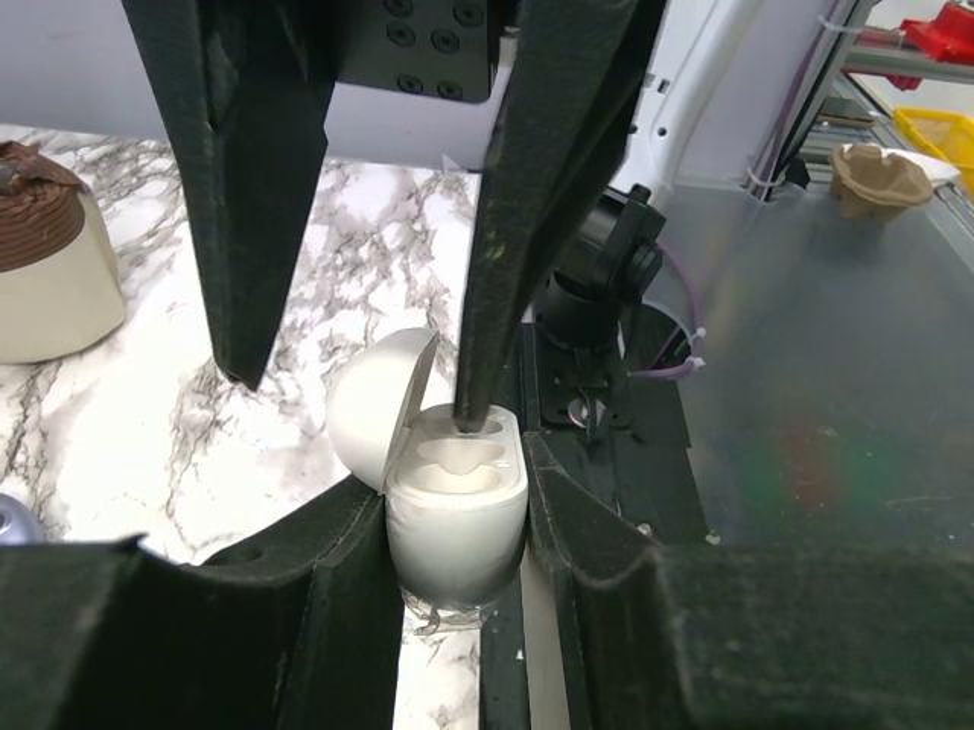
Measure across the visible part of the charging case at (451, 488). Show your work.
True size ~ 4.6 cm
Opposite edges: (379, 342), (501, 587)
Apparent size = sqrt((501 - 379)**2 + (587 - 342)**2) = 274 px
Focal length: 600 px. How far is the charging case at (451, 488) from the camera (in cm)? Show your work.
Distance from the camera = focal length * true size / apparent size = 600 * 4.6 / 274 = 10.1 cm
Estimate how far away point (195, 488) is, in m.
0.38
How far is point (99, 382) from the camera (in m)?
0.42
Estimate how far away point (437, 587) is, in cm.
9.3
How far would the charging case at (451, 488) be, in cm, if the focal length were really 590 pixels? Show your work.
Distance from the camera = focal length * true size / apparent size = 590 * 4.6 / 274 = 9.9 cm
